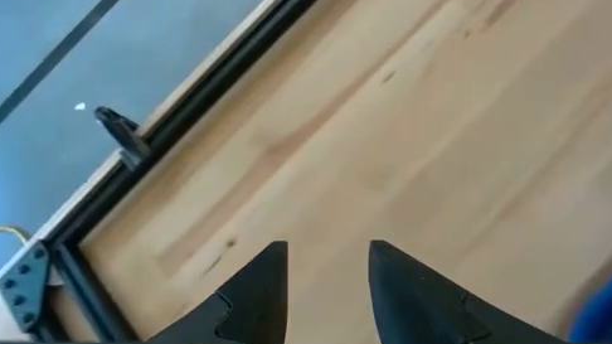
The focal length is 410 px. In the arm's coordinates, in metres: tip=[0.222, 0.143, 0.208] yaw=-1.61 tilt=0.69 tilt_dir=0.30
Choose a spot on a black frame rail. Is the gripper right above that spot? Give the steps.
Black frame rail: pixel (54, 255)
Going straight down, the gripper lands at: (387, 294)
Gap right in the picture: about -0.301 m
Gap up in the picture: about 0.038 m
Picture right, in the arm's axes = (cos(yaw), sin(yaw)) = (cos(-1.61), sin(-1.61)) = (-0.039, -0.999)
Picture up, in the arm's axes = (-sin(yaw), cos(yaw)) = (0.999, -0.039)
Move = gap right * picture right + gap up * picture up = -0.301 * (-0.039, -0.999) + 0.038 * (0.999, -0.039) = (0.050, 0.299) m
Goal = tip + move = (0.222, 0.143) + (0.050, 0.299) = (0.272, 0.442) m
Length of the move = sqrt(0.050^2 + 0.299^2) = 0.303 m
Lined up (within 0.02 m)? 0.303 >= 0.02, so no
